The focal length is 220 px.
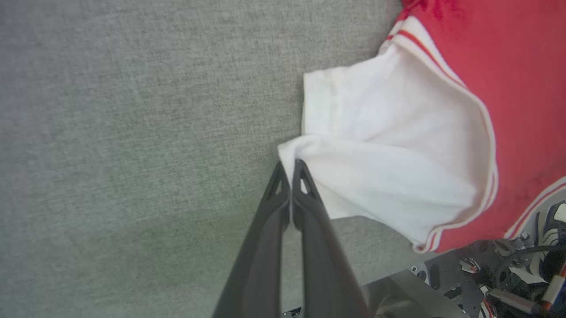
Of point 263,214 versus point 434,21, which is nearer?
point 263,214

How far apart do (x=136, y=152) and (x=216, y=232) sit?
54 millimetres

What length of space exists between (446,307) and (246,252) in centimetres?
39.0

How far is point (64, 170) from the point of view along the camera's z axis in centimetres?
9.0

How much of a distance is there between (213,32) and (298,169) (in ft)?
0.232

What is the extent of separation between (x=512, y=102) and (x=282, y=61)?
0.141 metres

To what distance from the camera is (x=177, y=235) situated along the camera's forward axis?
10.7cm

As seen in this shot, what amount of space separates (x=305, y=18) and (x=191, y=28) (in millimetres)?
51

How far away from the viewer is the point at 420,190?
11.8 cm

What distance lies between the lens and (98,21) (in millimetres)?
83

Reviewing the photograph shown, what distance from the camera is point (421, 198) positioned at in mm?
120

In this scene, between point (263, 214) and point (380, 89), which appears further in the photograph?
point (380, 89)

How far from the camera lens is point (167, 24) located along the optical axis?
89 millimetres

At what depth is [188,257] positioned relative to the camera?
111 mm

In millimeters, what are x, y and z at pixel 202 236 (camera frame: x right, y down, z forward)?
(-41, 43, 110)

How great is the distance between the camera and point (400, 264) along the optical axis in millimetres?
151

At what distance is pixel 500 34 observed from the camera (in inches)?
4.66

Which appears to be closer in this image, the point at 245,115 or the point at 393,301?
the point at 245,115

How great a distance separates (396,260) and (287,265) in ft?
0.265

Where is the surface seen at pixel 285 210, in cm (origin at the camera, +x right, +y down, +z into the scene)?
(0.1, 2.1, 7.8)

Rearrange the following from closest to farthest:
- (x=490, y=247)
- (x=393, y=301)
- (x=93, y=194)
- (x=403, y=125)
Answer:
(x=93, y=194)
(x=403, y=125)
(x=393, y=301)
(x=490, y=247)

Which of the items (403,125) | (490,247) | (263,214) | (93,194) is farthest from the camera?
(490,247)

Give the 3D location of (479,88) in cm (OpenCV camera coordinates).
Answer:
(11.0, -3.6, 11.6)
